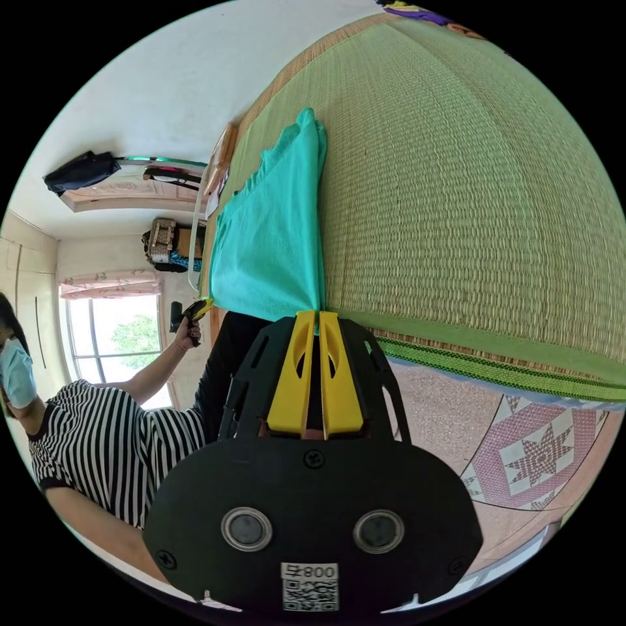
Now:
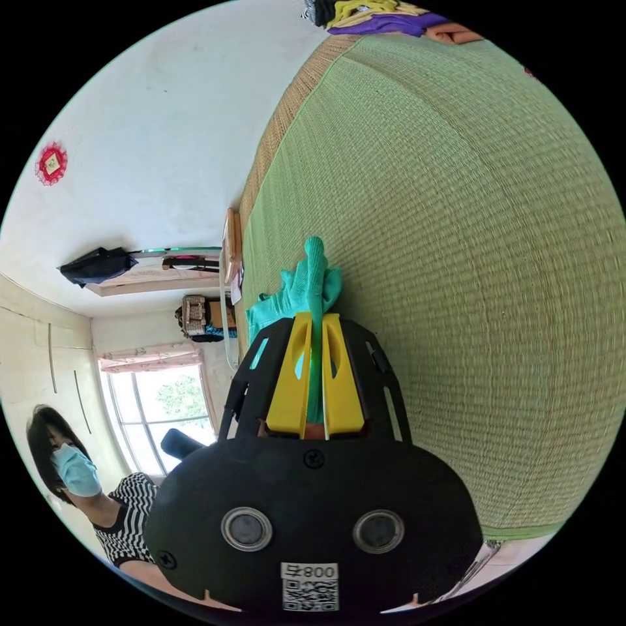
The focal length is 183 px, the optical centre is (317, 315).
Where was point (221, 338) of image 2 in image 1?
[185, 269]
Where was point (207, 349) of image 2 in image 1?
[168, 279]
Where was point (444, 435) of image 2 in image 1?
[431, 209]
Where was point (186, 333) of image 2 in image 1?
[150, 258]
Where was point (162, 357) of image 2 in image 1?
[122, 284]
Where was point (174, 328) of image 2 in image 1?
[138, 254]
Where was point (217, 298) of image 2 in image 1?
[188, 226]
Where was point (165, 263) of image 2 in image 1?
[147, 173]
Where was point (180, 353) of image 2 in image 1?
[140, 280]
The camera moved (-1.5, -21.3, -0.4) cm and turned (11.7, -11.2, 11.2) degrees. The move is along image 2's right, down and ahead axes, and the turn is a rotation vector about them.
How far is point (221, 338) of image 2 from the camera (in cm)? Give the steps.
Same point in image 1: (185, 269)
Lens distortion: too large to triangulate
Depth ≈ 288.1 cm
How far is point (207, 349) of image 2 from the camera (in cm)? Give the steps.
Same point in image 1: (168, 279)
Lens distortion: too large to triangulate
Depth ≈ 294.1 cm
